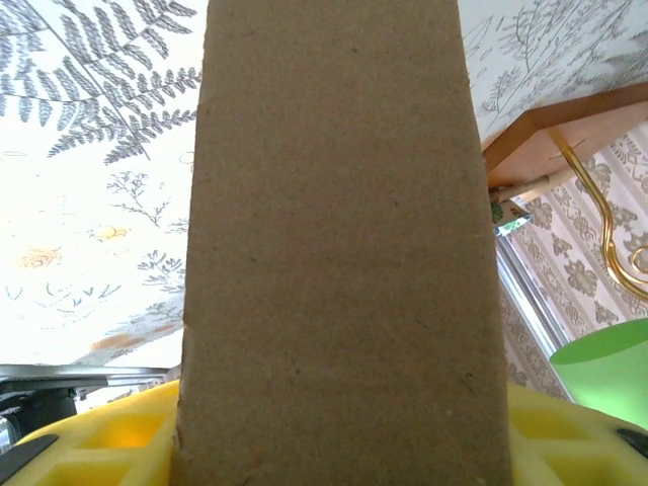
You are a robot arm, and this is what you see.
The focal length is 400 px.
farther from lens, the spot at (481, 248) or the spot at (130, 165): the spot at (130, 165)
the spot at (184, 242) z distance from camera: 246 millimetres
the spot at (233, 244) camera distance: 62 millimetres
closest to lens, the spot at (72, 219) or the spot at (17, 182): the spot at (17, 182)
